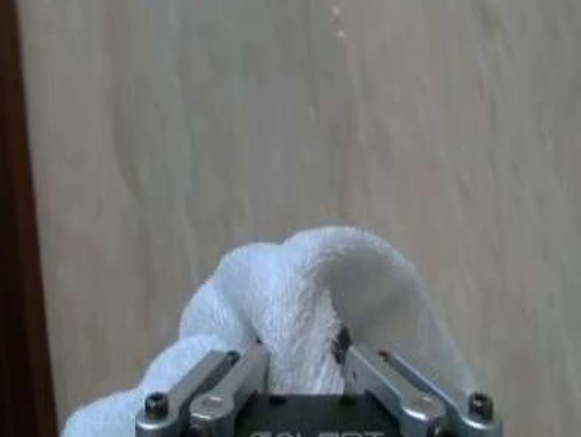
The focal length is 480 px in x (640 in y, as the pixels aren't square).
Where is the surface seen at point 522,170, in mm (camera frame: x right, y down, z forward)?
(155, -25, 324)

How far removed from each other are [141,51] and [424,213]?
0.24 m

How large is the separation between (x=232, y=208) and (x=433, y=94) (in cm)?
15.9

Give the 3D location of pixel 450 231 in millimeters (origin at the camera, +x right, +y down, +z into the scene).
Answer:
(111, 6, 336)

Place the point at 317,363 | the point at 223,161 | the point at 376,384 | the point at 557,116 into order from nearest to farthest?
the point at 376,384
the point at 317,363
the point at 557,116
the point at 223,161

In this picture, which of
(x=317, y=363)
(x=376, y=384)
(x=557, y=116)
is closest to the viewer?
(x=376, y=384)

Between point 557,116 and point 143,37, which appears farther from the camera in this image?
point 143,37

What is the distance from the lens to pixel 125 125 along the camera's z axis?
15.11 inches

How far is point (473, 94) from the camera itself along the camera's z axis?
0.33 metres

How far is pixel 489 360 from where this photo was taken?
1.103 feet

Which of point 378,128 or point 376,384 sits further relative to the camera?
point 378,128

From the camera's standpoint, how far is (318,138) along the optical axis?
1.159 ft

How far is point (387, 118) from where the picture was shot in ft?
1.12

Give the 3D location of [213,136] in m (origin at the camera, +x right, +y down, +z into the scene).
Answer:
(-0.060, -0.048, 0.369)

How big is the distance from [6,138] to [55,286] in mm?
100

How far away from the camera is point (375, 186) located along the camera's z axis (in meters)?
0.35

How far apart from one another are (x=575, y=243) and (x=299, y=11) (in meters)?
0.22

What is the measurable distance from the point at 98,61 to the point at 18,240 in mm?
129

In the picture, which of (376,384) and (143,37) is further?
(143,37)

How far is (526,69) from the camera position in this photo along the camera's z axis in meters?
0.32

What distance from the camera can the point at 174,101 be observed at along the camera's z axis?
0.37 metres

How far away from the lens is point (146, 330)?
38.8 cm

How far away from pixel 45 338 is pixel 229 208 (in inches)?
7.23
